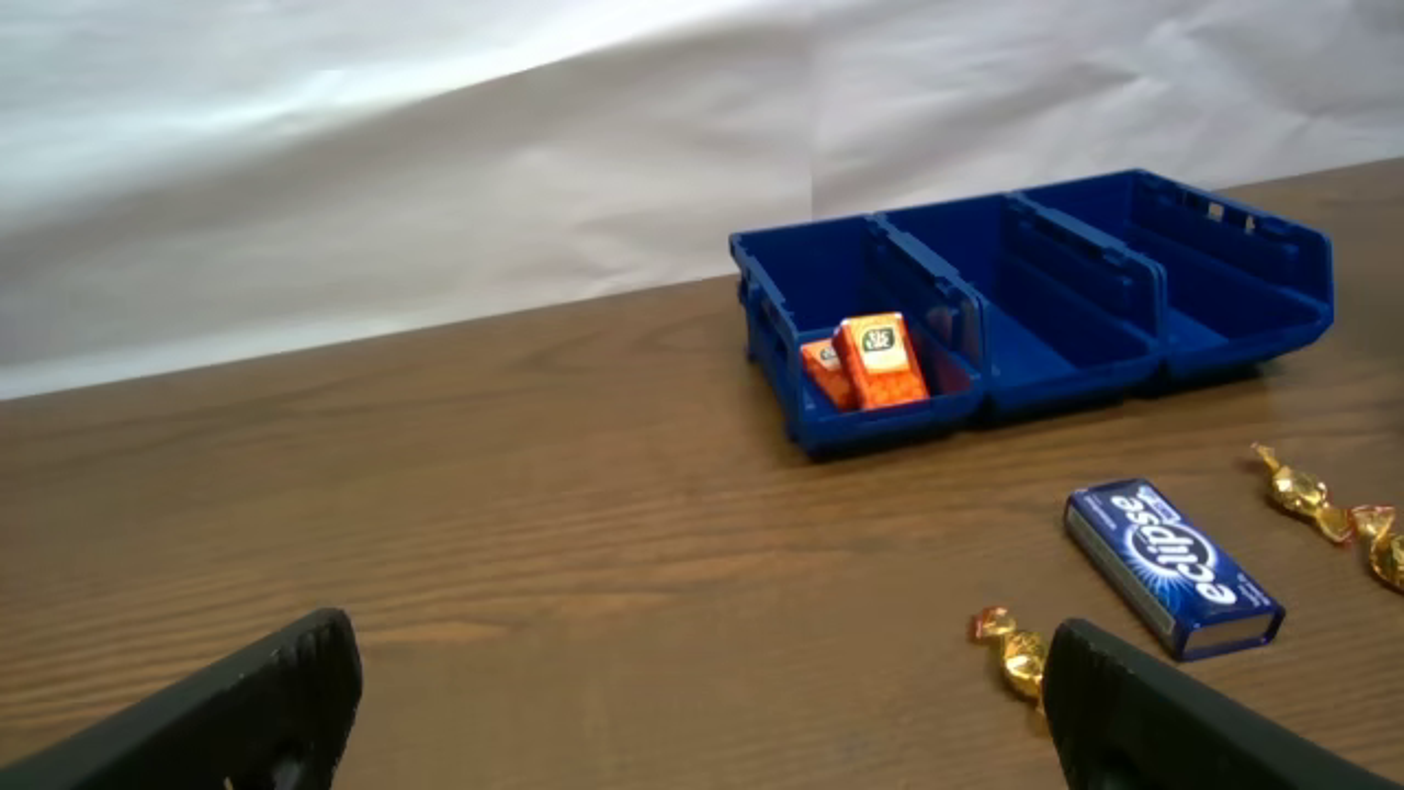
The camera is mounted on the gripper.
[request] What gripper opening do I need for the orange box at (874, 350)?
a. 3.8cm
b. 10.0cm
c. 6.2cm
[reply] a.
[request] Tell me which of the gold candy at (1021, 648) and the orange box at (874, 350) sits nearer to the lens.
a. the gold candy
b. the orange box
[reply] a.
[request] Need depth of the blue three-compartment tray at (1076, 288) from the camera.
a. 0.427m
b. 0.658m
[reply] a.
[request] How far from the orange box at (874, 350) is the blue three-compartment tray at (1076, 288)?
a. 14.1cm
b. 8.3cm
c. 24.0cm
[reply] a.
